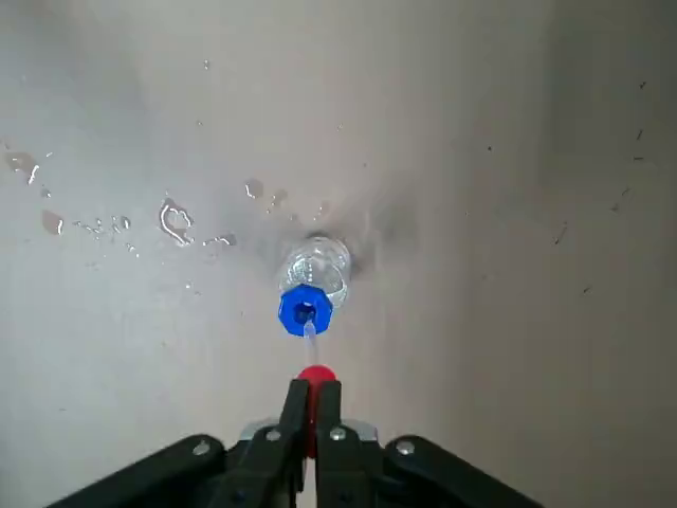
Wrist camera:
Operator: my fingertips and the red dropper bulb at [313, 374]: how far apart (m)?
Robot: 0.01m.
